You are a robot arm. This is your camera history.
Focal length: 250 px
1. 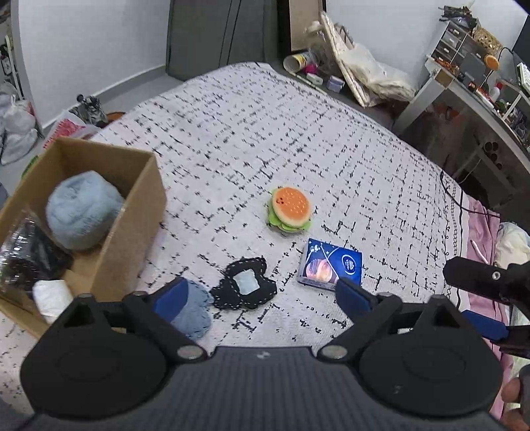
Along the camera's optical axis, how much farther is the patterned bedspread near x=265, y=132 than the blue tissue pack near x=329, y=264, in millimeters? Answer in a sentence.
The depth of the patterned bedspread near x=265, y=132 exceeds that of the blue tissue pack near x=329, y=264 by 150 millimetres.
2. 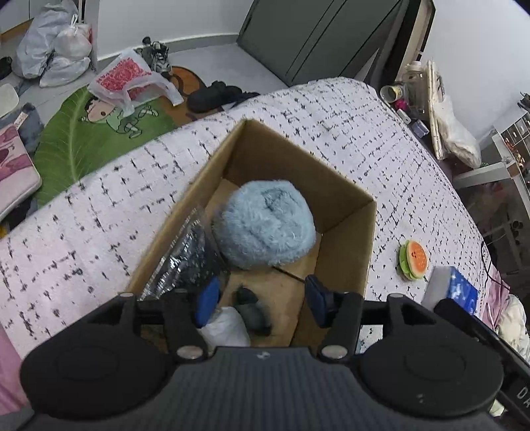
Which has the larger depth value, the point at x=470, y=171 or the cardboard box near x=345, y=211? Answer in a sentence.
Of the point at x=470, y=171 and the cardboard box near x=345, y=211, the one farther from the camera is the point at x=470, y=171.
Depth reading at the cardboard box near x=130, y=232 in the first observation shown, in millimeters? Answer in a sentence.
The z-distance from the camera to the cardboard box near x=130, y=232 in the first observation shown is 192 millimetres.
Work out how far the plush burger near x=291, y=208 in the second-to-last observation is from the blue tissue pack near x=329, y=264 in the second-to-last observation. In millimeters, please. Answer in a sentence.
In the real scene, the plush burger near x=291, y=208 in the second-to-last observation and the blue tissue pack near x=329, y=264 in the second-to-last observation are separated by 79 millimetres, point to point.
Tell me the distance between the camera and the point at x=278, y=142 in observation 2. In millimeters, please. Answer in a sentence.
The distance from the camera to the point at x=278, y=142 in observation 2 comes out to 216 millimetres.
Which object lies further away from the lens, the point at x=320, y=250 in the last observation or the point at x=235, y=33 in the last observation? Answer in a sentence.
Measured from the camera, the farther of the point at x=320, y=250 in the last observation and the point at x=235, y=33 in the last observation is the point at x=235, y=33 in the last observation.
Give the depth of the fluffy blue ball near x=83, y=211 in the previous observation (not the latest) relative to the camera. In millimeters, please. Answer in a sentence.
Along the camera's viewing axis, the fluffy blue ball near x=83, y=211 in the previous observation (not the latest) is 192 millimetres out.
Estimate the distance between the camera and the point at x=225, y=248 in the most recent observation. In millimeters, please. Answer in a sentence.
Along the camera's viewing axis, the point at x=225, y=248 in the most recent observation is 208 millimetres out.
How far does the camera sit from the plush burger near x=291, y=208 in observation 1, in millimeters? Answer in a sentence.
The scene depth at the plush burger near x=291, y=208 in observation 1 is 288 millimetres.
